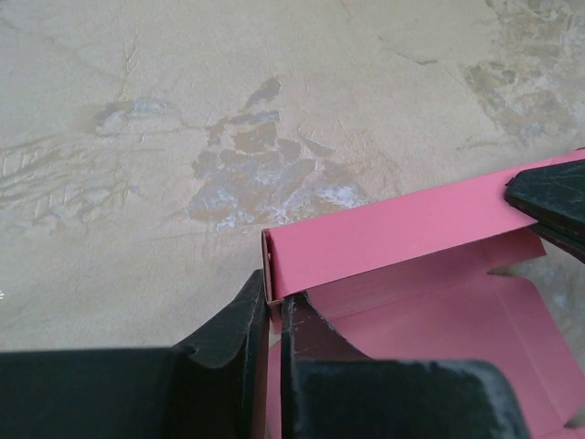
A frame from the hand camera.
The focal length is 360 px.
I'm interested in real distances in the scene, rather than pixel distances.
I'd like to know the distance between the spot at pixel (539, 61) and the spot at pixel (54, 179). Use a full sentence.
A string stretched from the spot at pixel (539, 61) to the spot at pixel (54, 179) would measure 370 millimeters.
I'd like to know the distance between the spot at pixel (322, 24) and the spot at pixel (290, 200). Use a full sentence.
A string stretched from the spot at pixel (322, 24) to the spot at pixel (290, 200) would measure 157 millimeters.
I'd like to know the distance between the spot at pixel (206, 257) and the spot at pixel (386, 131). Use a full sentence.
A string stretched from the spot at pixel (206, 257) to the spot at pixel (386, 131) would measure 145 millimeters.
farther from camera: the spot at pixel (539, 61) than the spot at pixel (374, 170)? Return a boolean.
true
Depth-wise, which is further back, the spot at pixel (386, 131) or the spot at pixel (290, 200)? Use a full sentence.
Out of the spot at pixel (386, 131) and the spot at pixel (290, 200), the one further from the camera is the spot at pixel (386, 131).
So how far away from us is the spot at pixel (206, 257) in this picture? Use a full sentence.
The camera depth at the spot at pixel (206, 257) is 189 millimeters.
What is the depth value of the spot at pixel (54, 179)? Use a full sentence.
The spot at pixel (54, 179) has a depth from the camera of 193 millimeters.
